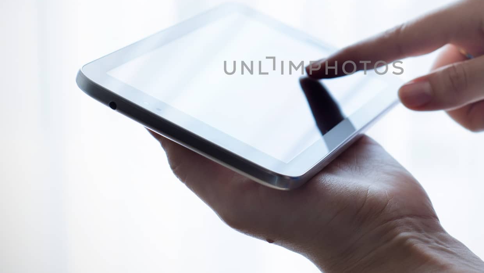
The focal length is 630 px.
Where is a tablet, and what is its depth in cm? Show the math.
Pixel: (241, 94)
Edge pixels: (86, 64), (381, 114)
Span in pixels = √((381 − 86)² + (114 − 64)²) = 299 px
Physical span ≈ 15.0 cm
Distance = focal length × physical span ÷ span in pixels = 630 × 15.0 ÷ 299 = 31.6 cm
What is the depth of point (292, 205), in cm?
28.5
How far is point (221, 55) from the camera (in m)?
0.346
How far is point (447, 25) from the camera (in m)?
0.350
